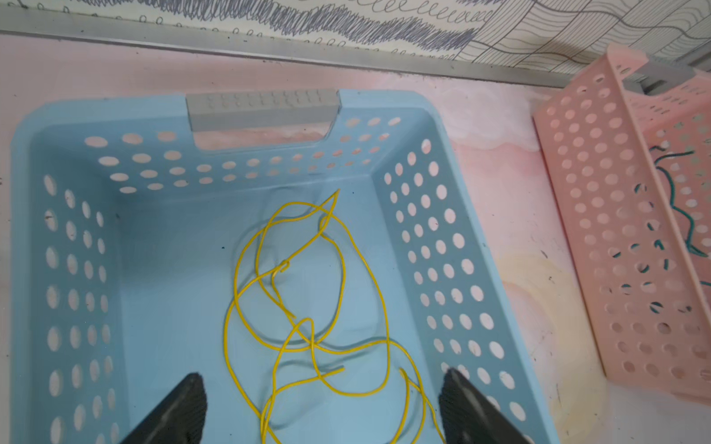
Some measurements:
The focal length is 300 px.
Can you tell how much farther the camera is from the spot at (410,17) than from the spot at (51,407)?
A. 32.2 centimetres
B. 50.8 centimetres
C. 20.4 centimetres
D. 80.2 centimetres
C
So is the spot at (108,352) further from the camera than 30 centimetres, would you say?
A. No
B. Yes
A
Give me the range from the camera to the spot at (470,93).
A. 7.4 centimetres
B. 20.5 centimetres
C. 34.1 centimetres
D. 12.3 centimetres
C
